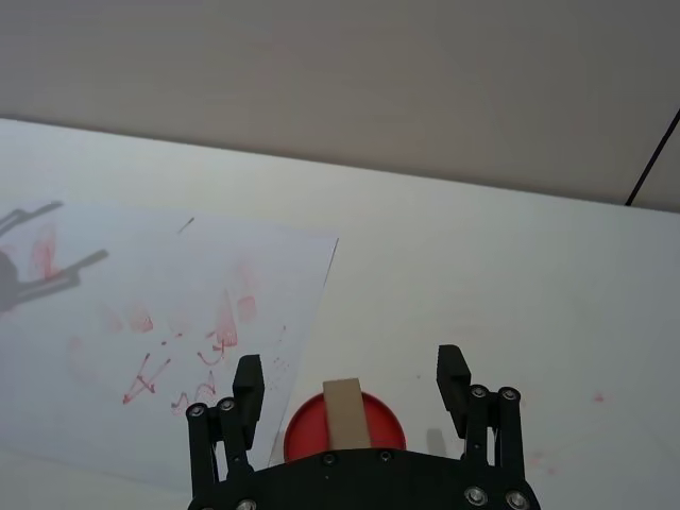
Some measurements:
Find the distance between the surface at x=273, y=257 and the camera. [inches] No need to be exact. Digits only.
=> 13
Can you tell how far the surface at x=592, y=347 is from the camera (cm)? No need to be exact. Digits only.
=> 28
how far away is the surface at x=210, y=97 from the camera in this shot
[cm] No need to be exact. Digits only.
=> 41
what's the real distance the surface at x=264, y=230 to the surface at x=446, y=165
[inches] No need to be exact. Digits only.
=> 8
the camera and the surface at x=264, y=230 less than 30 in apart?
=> yep
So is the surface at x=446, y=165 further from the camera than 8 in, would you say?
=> yep
